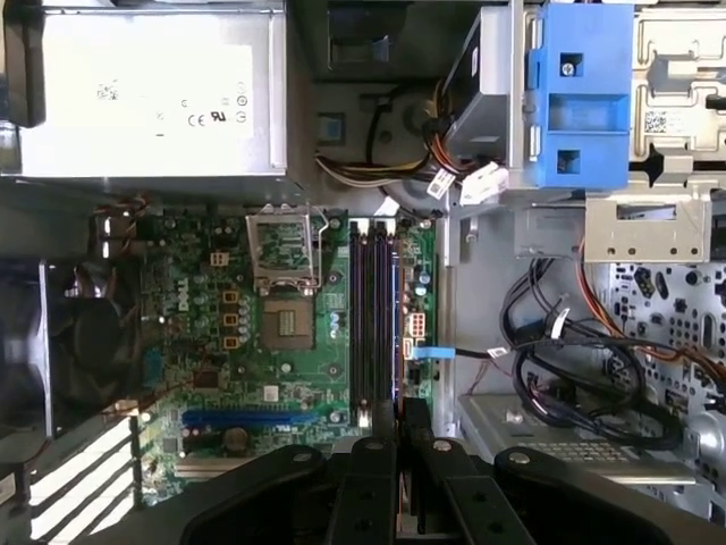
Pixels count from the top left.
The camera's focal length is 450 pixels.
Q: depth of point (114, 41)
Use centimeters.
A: about 21.1 centimeters
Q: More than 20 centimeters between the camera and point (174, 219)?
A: yes
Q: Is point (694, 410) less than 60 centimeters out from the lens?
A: yes
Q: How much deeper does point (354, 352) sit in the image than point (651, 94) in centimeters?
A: about 15.0 centimeters
